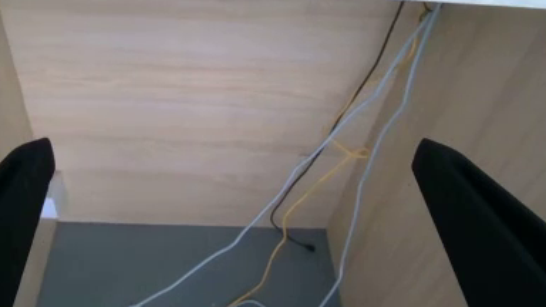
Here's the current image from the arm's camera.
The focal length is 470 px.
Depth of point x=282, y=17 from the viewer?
858 millimeters.
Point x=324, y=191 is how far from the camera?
1203 millimeters.
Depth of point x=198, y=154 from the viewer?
1073 millimeters.
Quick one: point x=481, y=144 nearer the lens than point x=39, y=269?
Yes.
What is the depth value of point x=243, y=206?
1222 millimeters.
